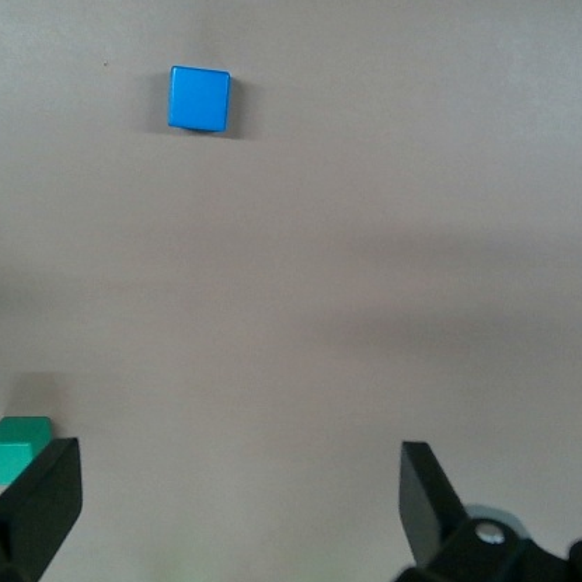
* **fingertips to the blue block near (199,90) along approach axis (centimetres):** 31
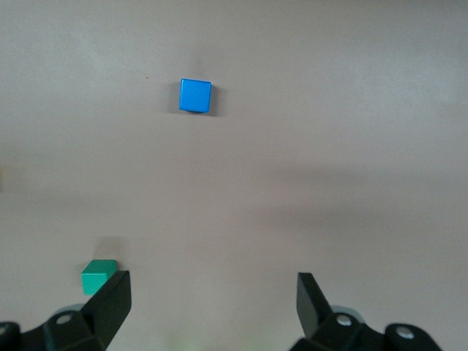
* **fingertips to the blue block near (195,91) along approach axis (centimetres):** 32
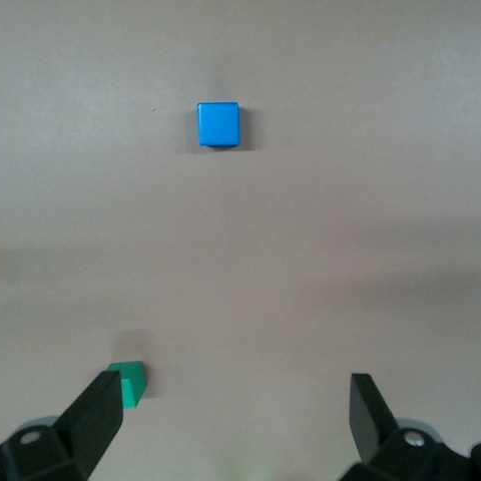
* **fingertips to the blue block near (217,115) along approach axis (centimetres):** 32
